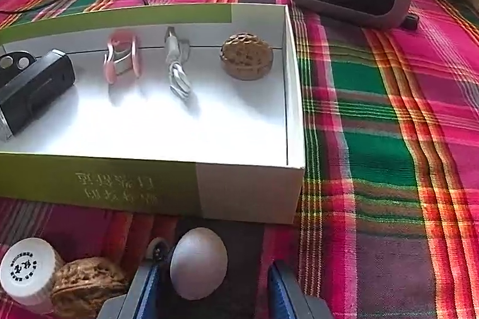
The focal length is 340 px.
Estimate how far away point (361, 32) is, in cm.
25.0
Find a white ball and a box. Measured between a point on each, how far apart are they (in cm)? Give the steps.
White ball: at (199, 260), depth ≈ 11.1 cm
Box: at (162, 162), depth ≈ 11.9 cm
Offset across the image ≈ 3.5 cm
Depth offset = 11.9 - 11.1 = 0.8 cm
Straight-line distance = √(offset across the image² + depth offset²) = √(3.5² + 0.8²) = 3.6 cm
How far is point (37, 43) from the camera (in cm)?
23.7
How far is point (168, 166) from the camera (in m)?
0.12
